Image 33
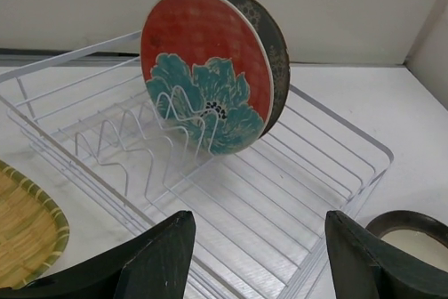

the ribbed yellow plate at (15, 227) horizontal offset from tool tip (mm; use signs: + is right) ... -272
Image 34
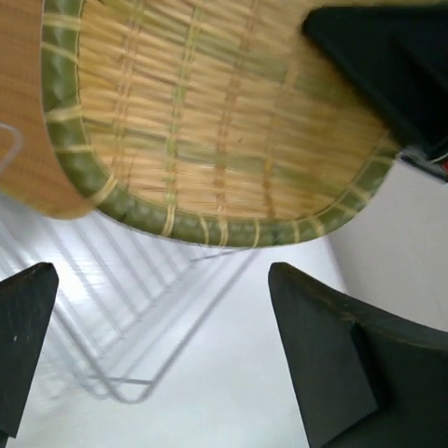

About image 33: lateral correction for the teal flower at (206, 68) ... left
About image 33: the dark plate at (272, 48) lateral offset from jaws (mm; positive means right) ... 8
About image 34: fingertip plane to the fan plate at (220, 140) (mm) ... 52
